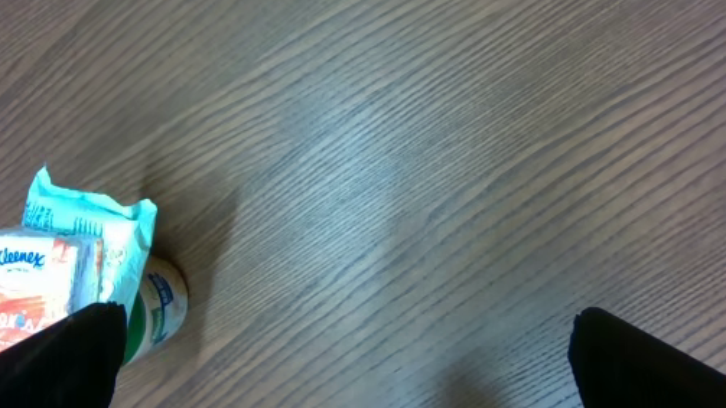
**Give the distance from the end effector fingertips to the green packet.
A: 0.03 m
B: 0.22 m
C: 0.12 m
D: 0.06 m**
B

